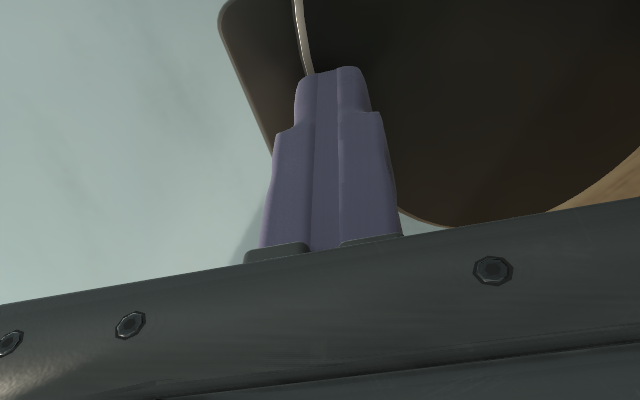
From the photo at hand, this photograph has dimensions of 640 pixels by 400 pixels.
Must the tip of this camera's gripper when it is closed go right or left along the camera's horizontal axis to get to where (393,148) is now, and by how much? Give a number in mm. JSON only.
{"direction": "right", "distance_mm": 23}

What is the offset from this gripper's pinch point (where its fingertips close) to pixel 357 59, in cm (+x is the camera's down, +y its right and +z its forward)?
(-1.4, 0.7, 0.6)

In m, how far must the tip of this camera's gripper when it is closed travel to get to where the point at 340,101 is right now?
0.024

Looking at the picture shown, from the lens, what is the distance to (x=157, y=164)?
326 mm

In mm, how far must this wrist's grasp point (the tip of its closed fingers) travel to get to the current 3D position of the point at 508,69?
82

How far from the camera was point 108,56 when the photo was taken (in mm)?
291

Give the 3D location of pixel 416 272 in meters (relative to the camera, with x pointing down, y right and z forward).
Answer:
(0.009, 0.013, 0.062)

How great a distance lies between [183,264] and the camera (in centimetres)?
35.9

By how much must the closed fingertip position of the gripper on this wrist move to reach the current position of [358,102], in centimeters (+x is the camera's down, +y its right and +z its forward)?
(0.6, 0.5, -2.4)

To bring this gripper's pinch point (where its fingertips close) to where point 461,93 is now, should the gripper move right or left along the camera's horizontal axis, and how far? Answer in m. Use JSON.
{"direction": "right", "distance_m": 0.050}

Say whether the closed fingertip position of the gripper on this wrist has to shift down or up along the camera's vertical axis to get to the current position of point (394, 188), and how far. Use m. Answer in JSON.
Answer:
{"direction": "down", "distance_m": 0.029}

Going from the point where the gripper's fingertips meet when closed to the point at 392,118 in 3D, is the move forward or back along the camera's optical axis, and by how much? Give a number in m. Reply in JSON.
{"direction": "forward", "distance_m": 0.024}

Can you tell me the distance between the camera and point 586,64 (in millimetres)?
206

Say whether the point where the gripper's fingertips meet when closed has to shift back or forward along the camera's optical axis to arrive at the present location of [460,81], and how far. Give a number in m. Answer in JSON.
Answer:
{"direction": "forward", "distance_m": 0.030}

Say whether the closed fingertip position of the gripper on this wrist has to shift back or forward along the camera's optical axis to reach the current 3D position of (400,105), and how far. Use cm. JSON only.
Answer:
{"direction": "forward", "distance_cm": 2.3}

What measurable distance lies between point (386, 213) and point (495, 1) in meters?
0.119

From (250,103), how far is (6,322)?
9.6cm

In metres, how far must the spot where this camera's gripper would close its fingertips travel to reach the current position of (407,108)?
0.037

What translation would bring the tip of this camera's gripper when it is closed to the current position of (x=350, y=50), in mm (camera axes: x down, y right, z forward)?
(-16, 5, 4)

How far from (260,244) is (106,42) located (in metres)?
0.251
